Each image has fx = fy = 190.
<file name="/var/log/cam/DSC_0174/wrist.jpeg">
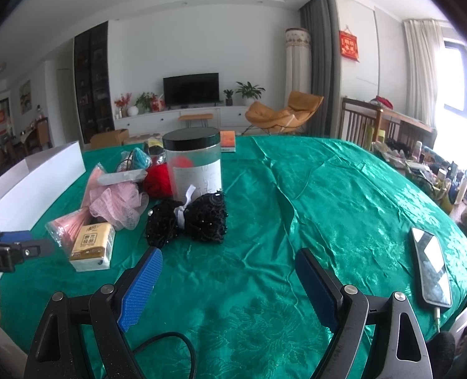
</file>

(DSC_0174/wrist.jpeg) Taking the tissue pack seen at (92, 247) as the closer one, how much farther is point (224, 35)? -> Approx. 2.10m.
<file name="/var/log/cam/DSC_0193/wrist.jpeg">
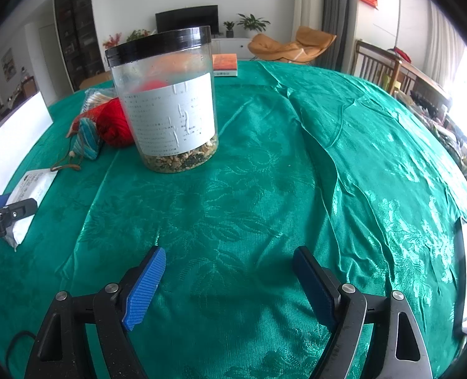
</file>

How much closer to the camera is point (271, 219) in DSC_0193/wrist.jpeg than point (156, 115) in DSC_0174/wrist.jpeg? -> 2.56m.
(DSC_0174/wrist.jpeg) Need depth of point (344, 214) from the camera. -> Approx. 0.29m.
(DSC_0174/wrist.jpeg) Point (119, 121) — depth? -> Approx. 2.68m.
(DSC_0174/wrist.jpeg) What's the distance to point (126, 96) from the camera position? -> Approx. 2.63m.
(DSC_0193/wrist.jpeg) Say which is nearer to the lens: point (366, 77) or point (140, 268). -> Point (140, 268).
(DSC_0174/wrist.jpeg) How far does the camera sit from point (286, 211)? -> Approx. 0.29m.
